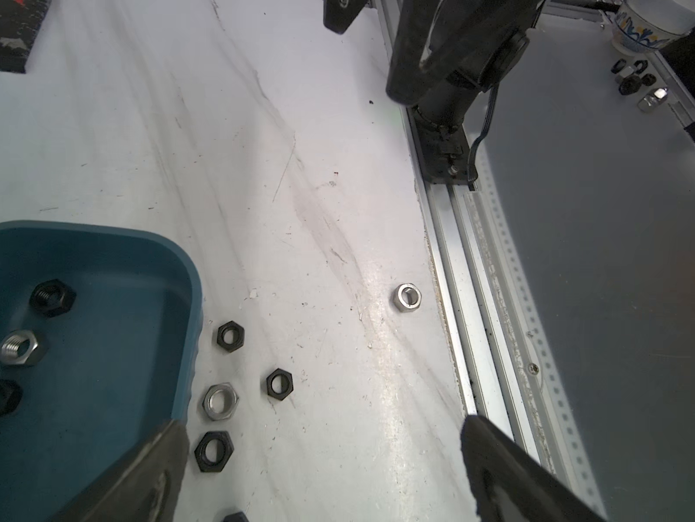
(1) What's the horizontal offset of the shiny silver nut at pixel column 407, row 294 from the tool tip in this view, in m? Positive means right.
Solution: +0.094
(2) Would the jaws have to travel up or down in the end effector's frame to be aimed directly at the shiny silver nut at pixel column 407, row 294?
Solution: down
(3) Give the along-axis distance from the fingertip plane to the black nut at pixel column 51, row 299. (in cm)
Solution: 12.5
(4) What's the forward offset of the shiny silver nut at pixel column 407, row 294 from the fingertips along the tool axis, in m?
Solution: 0.181
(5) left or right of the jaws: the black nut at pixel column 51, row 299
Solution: left
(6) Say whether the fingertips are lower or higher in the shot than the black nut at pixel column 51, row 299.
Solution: lower
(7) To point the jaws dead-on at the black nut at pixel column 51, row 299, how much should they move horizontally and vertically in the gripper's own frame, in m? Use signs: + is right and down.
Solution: [-0.200, +0.038]
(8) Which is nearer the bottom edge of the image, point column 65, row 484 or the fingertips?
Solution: point column 65, row 484
